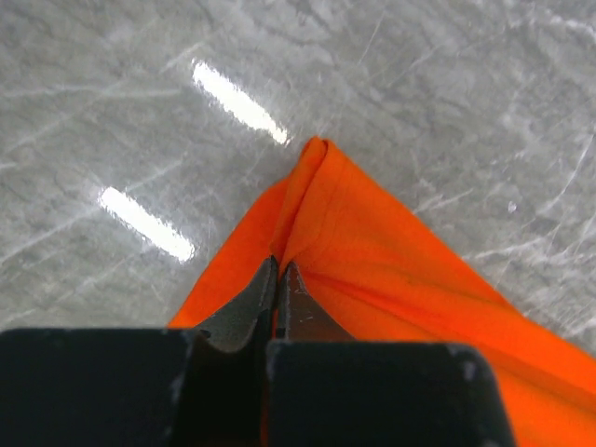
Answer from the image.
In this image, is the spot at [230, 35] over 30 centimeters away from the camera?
No.
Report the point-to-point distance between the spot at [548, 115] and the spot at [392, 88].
11.3 centimeters.
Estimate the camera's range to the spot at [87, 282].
22.6 centimeters.
